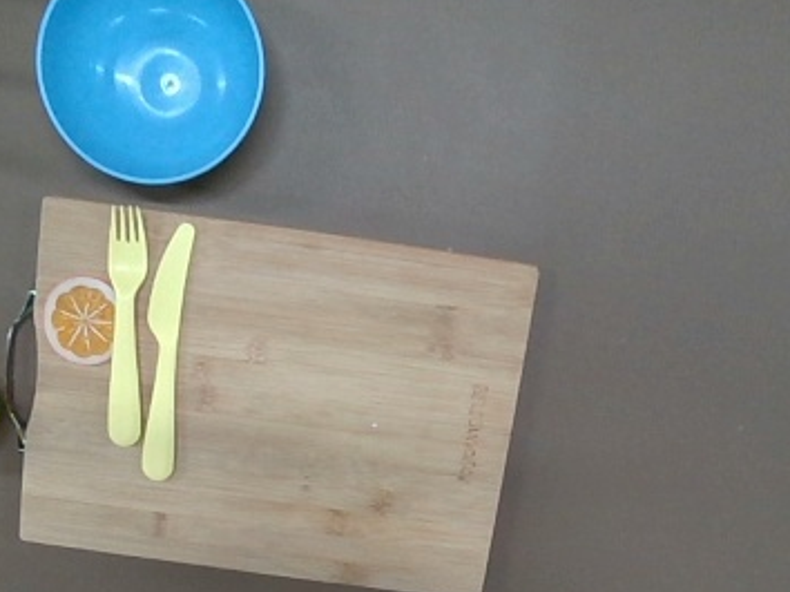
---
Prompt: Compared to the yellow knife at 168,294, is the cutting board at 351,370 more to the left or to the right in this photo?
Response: Right

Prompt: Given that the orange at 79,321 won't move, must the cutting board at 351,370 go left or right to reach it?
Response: Left

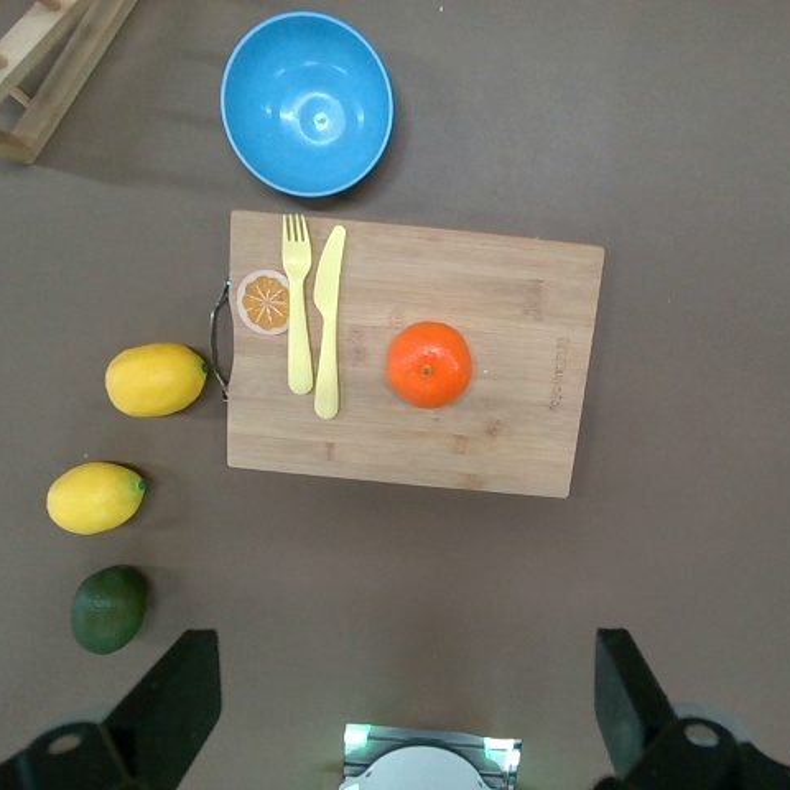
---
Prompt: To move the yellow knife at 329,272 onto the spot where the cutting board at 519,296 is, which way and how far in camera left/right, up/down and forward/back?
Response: Right: 6.6 inches, down: 0.8 inches, forward: 0.4 inches

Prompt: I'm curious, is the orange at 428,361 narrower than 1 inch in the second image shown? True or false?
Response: False

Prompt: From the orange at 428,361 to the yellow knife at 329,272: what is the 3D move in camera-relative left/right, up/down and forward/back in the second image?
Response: Left: 3.5 inches, up: 3.2 inches, forward: 1.4 inches

